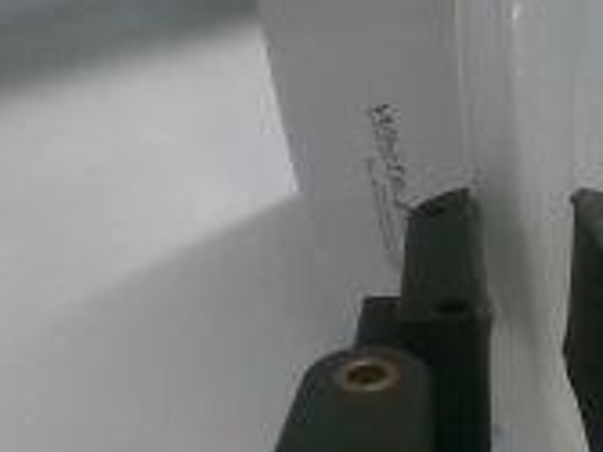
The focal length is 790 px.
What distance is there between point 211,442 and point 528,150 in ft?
0.30

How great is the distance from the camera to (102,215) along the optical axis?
17.9cm

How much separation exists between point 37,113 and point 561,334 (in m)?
0.13

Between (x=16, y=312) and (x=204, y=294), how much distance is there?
0.04 meters

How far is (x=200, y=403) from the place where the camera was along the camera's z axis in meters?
0.16

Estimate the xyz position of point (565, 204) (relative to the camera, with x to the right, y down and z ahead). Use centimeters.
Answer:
(3.5, -0.3, 10.1)

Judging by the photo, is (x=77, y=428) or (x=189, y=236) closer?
(x=77, y=428)

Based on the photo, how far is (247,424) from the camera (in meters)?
0.16

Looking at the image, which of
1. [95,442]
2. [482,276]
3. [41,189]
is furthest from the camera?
[41,189]

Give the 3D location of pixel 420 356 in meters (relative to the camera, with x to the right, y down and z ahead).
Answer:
(0.012, 0.013, 0.079)

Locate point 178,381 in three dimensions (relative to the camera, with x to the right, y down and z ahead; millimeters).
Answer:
(-23, 31, 162)

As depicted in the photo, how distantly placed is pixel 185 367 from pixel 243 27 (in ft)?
0.32

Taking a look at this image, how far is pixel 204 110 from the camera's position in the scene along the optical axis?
0.20 m

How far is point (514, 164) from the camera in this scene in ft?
0.32

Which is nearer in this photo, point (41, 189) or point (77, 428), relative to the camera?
point (77, 428)

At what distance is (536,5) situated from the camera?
92mm

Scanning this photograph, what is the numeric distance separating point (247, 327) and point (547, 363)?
0.08m

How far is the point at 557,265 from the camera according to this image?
103mm

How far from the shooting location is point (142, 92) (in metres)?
0.20

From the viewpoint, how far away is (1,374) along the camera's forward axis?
15.7 centimetres

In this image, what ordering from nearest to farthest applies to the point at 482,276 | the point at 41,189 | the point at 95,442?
the point at 482,276
the point at 95,442
the point at 41,189

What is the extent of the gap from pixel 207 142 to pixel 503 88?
11.1 centimetres

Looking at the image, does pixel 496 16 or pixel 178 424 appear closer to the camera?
pixel 496 16
